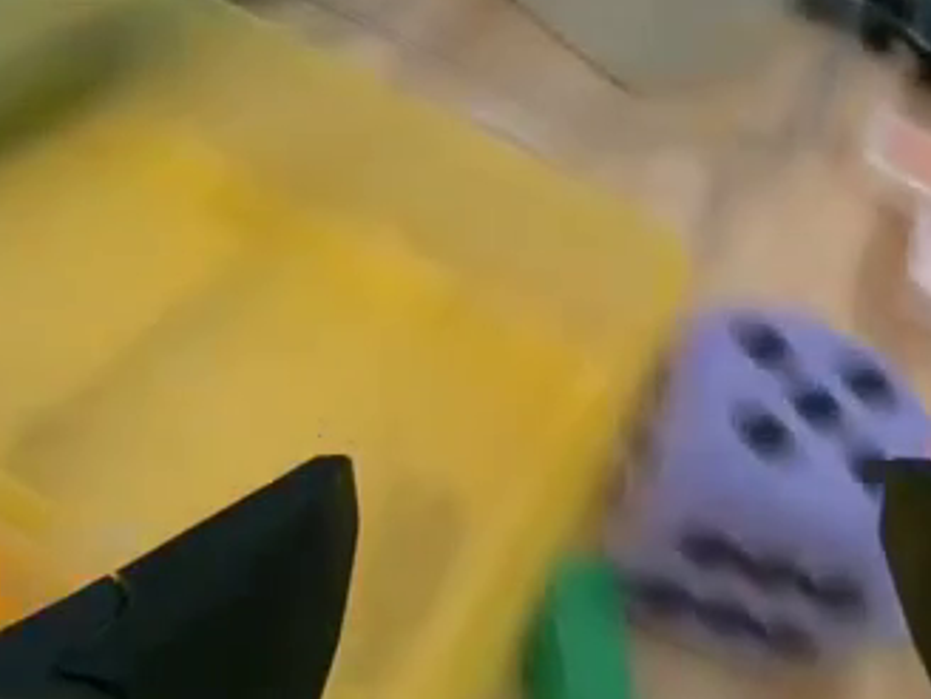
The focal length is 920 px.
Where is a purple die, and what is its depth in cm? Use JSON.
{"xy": [750, 558], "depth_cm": 24.3}
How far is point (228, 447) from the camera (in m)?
0.287
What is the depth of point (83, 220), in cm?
32.9
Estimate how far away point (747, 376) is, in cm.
25.8
